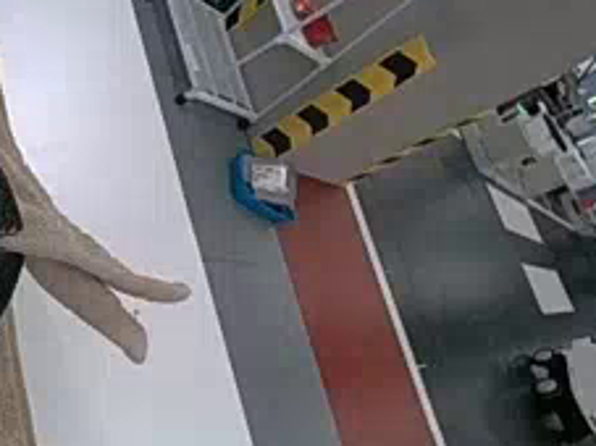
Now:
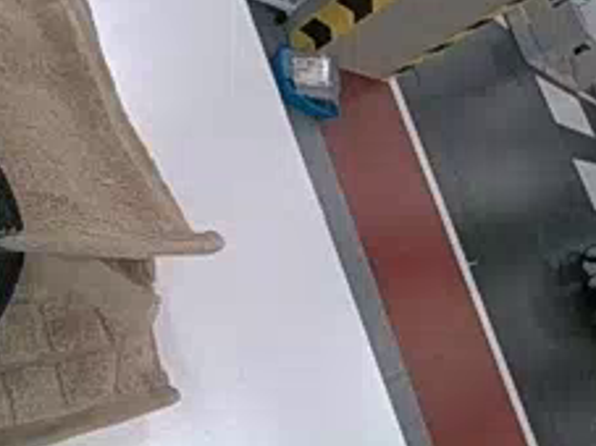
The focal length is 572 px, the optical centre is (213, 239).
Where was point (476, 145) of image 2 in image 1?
[428, 249]
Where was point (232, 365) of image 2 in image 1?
out of view
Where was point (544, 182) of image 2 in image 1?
[494, 285]
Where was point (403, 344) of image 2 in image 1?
out of view
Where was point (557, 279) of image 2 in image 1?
[507, 381]
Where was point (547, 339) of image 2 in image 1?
[496, 445]
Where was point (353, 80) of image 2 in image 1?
[310, 185]
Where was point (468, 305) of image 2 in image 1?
[417, 409]
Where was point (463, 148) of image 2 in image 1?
[415, 251]
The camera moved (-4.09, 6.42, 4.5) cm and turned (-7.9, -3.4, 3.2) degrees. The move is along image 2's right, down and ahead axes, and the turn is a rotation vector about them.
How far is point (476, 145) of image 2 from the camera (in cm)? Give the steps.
In image 1: (428, 249)
Lens distortion: small
With the camera's turn undone = (428, 249) rotated by (7.9, 3.4, -3.2) degrees = (468, 156)
Shift in y = 156 - 145 = 11 px
Pixels from centre = 156 - 239 = -83 px
Depth = (focal length * move down - pixels from centre * move ahead) / shift = (572 * 6.42 - (-83) * 4.5) / 11 = (3672.24 - (-373.5)) / 11 = 4045.74 / 11 = 367.8 cm
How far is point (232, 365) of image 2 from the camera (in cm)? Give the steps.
In image 1: out of view, so can't triangulate
Estimated depth ~ 36.0 cm
